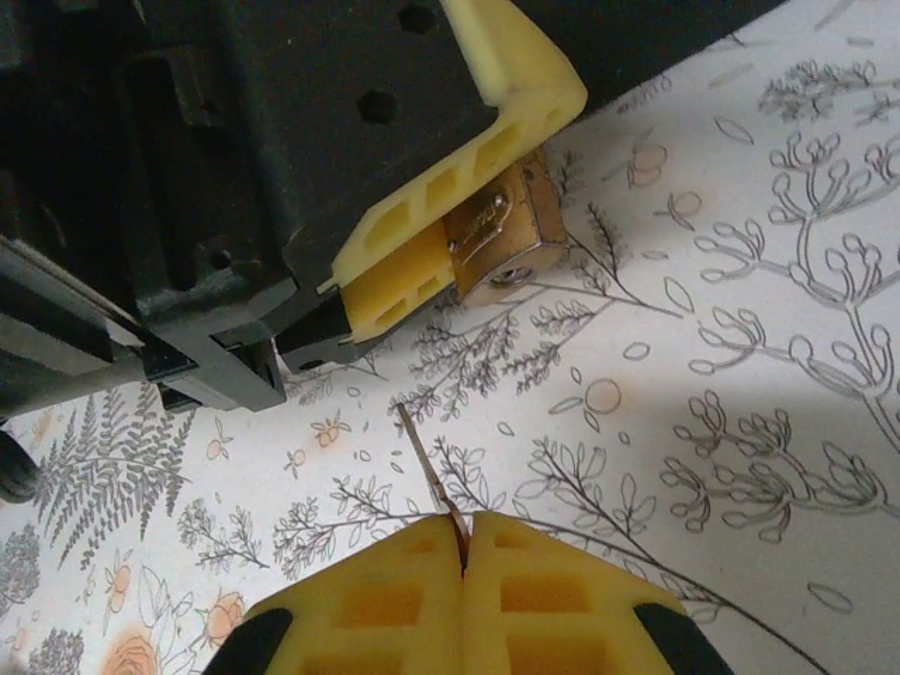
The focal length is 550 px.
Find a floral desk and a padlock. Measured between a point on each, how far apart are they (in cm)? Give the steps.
Floral desk: at (731, 352), depth ≈ 12.3 cm
Padlock: at (504, 242), depth ≈ 10.7 cm
Offset in the image plane ≈ 5.7 cm
Depth offset = 12.3 - 10.7 = 1.6 cm
Straight-line distance = √(offset in the image plane² + depth offset²) = √(5.7² + 1.6²) = 5.9 cm
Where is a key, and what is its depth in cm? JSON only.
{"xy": [426, 471], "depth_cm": 15.8}
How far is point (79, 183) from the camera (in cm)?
6.9
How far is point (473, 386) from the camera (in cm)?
16.0
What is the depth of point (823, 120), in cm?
13.0
